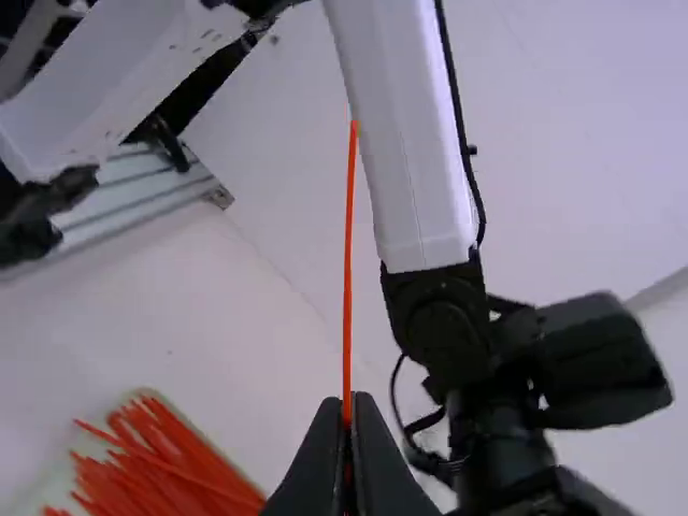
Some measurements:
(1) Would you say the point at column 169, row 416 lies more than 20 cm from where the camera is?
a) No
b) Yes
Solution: b
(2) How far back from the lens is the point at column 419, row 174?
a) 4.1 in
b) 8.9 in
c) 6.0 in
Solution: b
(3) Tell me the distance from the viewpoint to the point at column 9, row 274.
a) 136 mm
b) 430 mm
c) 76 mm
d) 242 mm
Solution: b
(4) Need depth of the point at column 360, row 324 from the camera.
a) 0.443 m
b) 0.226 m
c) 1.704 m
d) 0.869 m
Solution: d
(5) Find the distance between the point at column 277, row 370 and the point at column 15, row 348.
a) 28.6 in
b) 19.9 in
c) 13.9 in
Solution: c
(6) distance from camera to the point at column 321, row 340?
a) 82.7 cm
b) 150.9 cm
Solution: a
